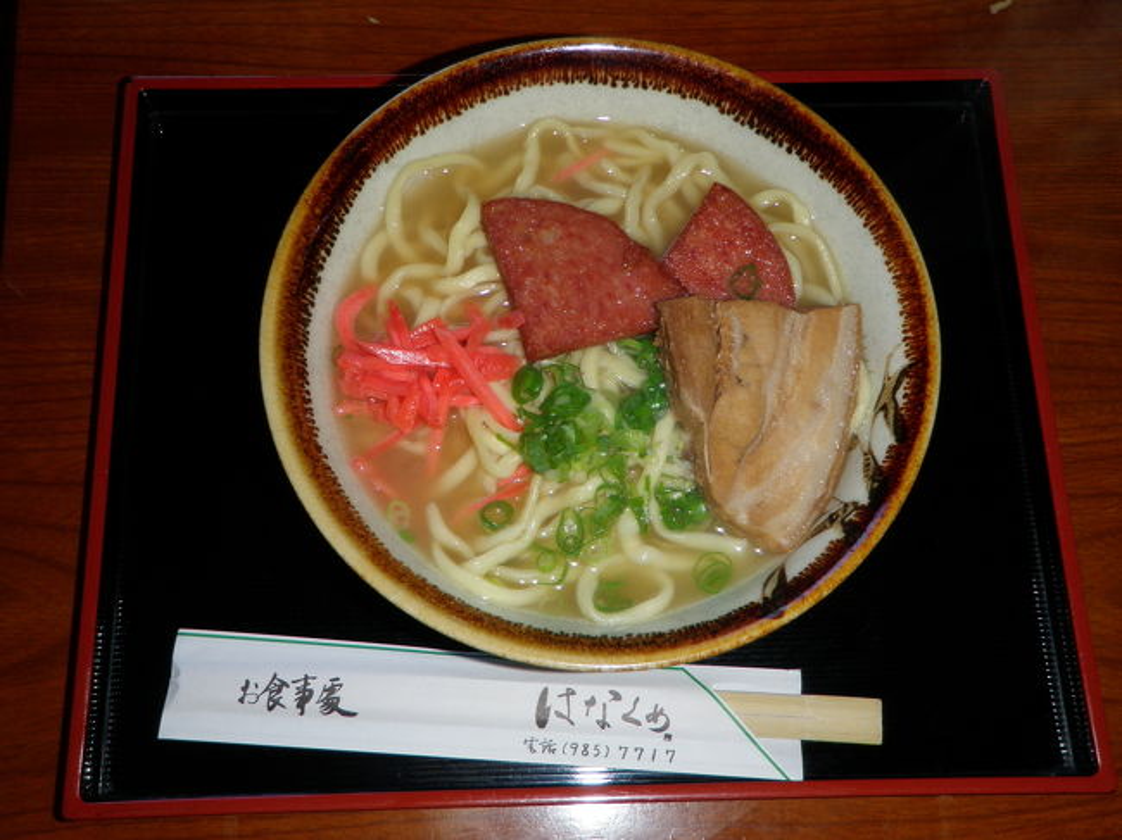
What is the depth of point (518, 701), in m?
0.354
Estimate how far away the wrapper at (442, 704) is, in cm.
35.8
